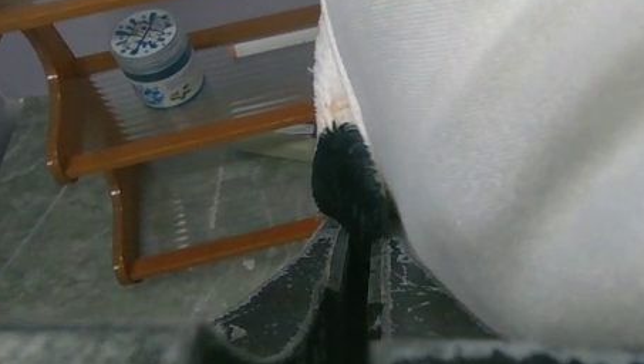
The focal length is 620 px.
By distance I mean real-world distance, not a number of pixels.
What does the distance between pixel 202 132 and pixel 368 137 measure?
18.19 inches

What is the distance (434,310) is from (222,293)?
59.4 centimetres

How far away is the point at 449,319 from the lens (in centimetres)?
8.2

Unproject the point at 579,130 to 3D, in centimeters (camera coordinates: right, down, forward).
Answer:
(4.7, -0.9, 10.8)

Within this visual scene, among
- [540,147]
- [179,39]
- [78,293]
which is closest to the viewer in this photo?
[540,147]

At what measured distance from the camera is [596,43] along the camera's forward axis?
104 millimetres

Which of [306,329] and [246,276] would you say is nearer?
[306,329]

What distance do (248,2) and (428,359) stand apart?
62.7 centimetres

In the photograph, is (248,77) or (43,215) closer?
(248,77)

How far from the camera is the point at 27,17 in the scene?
49.3 centimetres

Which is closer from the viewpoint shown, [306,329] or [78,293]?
[306,329]

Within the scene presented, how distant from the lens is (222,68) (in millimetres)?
615

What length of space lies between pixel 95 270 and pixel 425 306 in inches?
26.32

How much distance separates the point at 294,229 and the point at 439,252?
1.801ft

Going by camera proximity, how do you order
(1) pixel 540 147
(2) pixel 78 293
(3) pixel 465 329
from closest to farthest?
1. (3) pixel 465 329
2. (1) pixel 540 147
3. (2) pixel 78 293

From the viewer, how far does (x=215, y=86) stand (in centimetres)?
61.4

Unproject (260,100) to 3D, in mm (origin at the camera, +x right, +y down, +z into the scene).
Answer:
(-57, -79, 598)

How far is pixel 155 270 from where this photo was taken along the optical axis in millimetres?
664

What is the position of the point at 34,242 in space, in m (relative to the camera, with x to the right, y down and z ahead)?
(-0.319, 0.066, 0.734)

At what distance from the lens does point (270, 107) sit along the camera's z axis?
593mm

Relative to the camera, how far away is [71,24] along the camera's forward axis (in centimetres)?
60.8

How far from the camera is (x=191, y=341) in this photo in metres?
0.037

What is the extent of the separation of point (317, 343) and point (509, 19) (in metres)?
0.070
